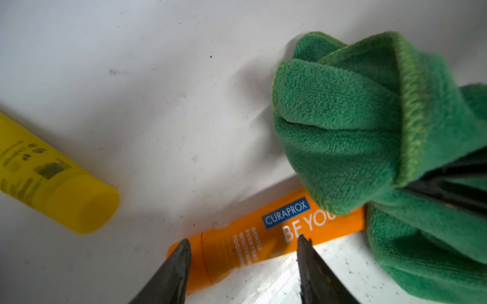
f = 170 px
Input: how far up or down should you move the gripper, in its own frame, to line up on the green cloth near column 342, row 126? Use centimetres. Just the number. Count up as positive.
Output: 6.1
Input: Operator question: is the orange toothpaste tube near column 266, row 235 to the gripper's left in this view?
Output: no
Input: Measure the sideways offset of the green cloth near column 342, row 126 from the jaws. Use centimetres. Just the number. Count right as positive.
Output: 4.6
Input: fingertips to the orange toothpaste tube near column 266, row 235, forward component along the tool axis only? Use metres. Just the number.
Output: 0.012
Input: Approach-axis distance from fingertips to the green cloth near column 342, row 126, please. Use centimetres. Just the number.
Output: 1.2
